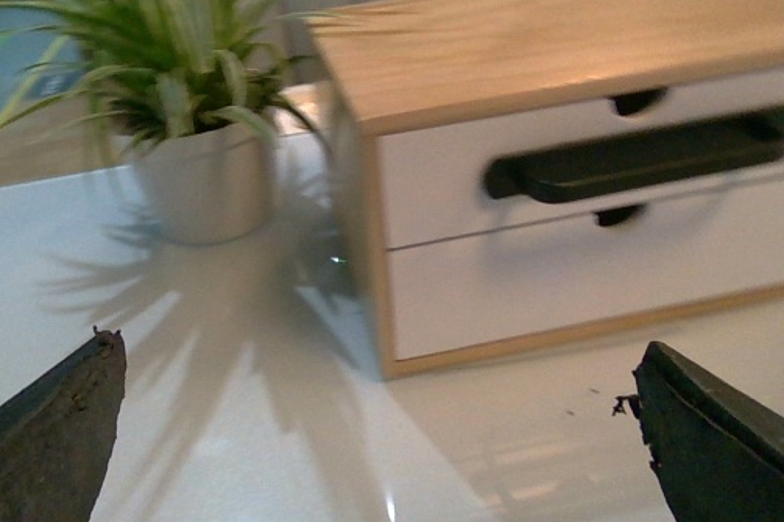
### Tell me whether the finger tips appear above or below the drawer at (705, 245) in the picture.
below

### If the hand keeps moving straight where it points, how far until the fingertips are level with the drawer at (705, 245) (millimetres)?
298 millimetres

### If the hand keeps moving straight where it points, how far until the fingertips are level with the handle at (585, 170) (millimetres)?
250 millimetres

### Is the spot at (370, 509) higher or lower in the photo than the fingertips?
lower

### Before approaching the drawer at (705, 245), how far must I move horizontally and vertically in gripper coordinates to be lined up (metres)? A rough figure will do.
0.27 metres to the right, 0.16 metres down

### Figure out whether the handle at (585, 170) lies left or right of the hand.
right

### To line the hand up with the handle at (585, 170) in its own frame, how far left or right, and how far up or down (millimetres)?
146 millimetres to the right, 82 millimetres down

